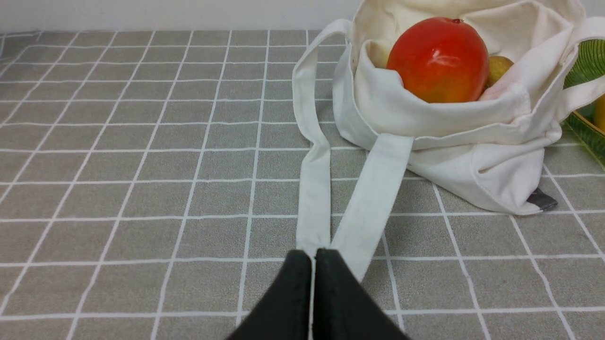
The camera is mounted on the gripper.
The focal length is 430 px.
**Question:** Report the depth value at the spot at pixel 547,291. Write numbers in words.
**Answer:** eleven inches

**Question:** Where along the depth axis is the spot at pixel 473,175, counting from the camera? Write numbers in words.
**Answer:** twelve inches

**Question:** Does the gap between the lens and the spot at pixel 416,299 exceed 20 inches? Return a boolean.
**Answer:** false

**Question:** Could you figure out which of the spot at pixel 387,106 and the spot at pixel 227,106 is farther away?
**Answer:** the spot at pixel 227,106

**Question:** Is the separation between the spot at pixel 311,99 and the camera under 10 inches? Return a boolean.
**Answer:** false

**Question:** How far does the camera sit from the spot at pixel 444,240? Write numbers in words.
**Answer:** twelve inches

